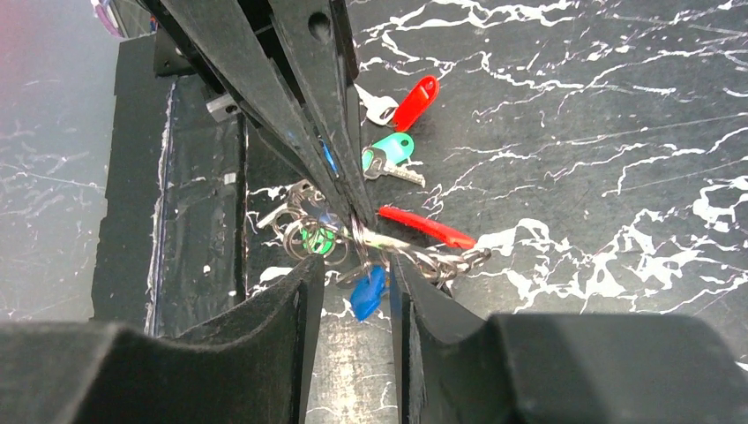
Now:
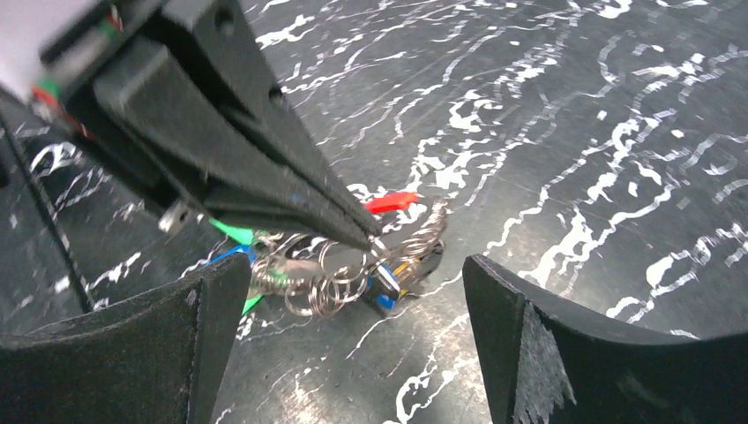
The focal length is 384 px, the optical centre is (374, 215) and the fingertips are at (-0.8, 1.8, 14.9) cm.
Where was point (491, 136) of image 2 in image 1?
[740, 247]
